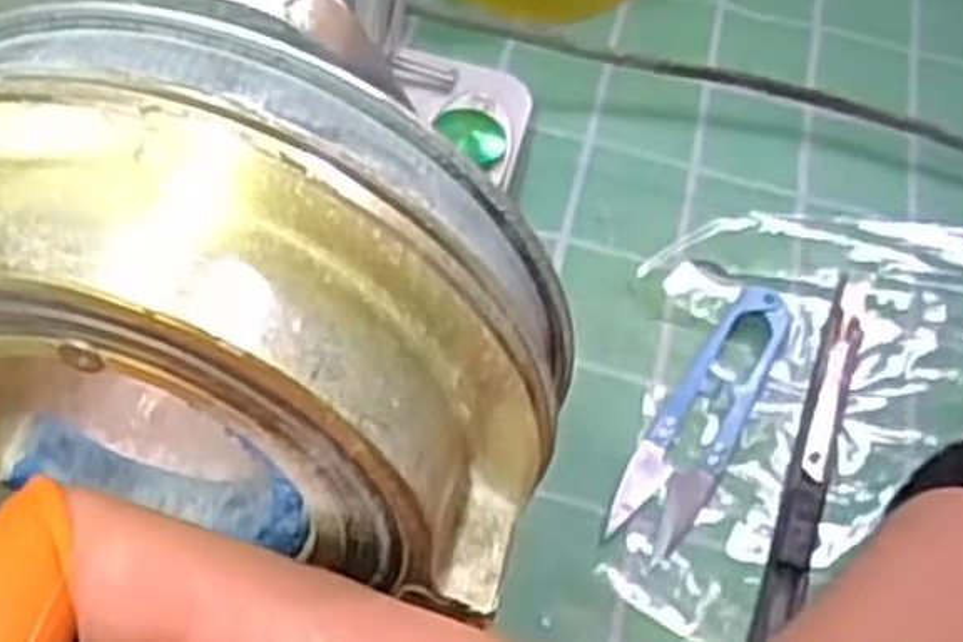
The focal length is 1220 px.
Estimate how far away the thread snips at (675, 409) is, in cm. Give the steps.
Opposite edges: (784, 301), (650, 560)
Real size: about 8.9 cm
Apparent size = sqrt((784 - 650)^2 + (560 - 301)^2) = 292 px
Depth = focal length * real size / apparent size = 1220 * 8.9 / 292 = 37.2 cm
